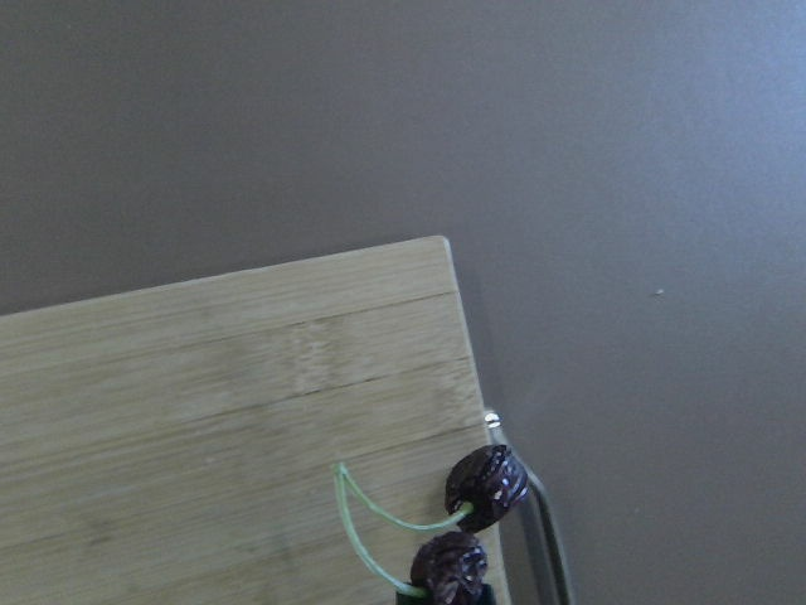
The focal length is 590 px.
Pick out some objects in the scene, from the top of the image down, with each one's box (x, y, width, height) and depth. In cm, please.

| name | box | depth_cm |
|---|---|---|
| wooden cutting board | [0, 237, 487, 368] | 17.4 |
| dark red cherry | [445, 445, 84, 87] | 17.6 |
| dark red cherry | [411, 532, 76, 73] | 14.4 |

